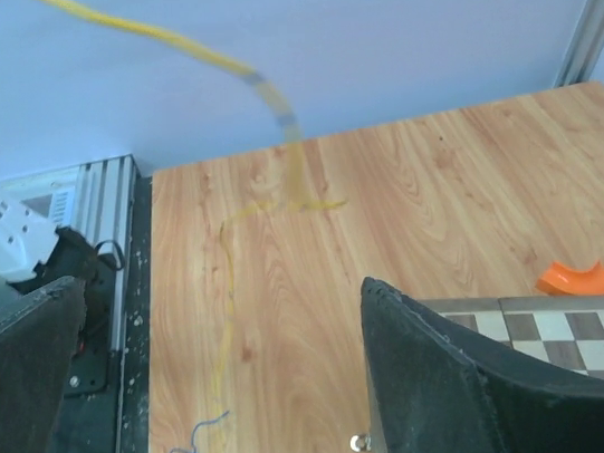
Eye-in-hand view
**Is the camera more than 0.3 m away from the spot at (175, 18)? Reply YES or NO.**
YES

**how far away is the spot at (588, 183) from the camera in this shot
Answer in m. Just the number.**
0.667

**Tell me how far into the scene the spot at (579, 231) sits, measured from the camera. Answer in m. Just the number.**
0.621

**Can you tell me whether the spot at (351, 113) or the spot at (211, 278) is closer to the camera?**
spot at (211, 278)

